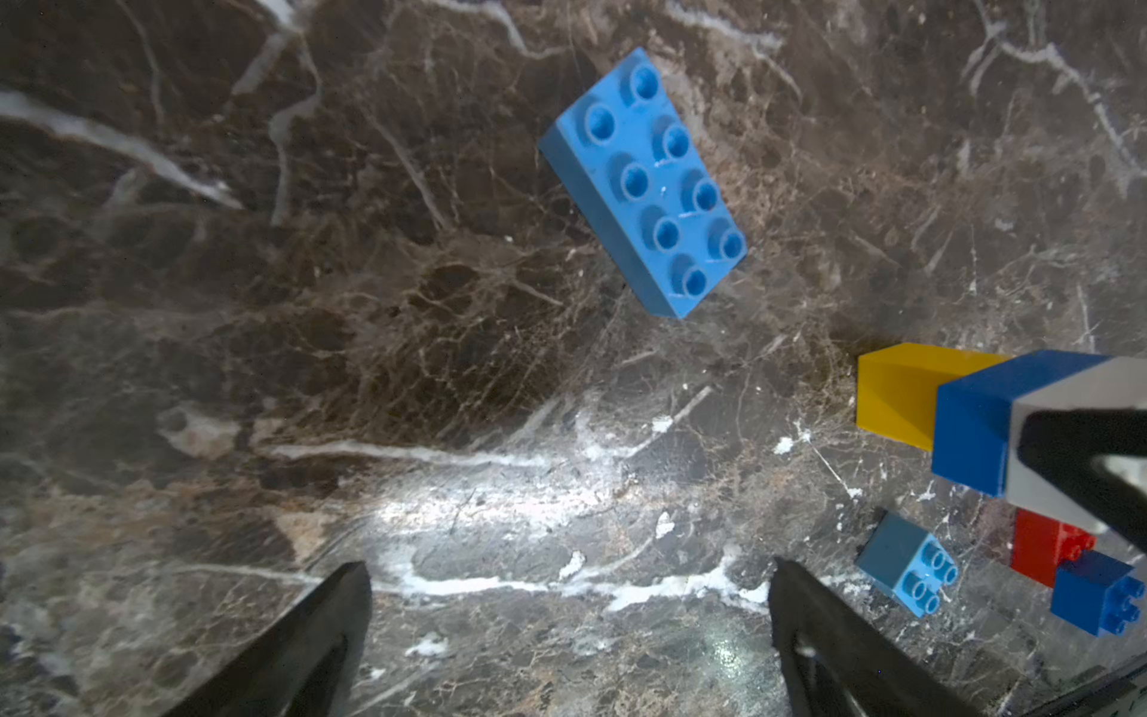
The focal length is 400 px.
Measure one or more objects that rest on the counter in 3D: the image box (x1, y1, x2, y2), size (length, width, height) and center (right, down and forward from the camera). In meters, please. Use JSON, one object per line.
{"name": "light blue toy brick", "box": [539, 48, 747, 318], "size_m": [0.062, 0.035, 0.024], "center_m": [0.021, -0.044, 0.121]}

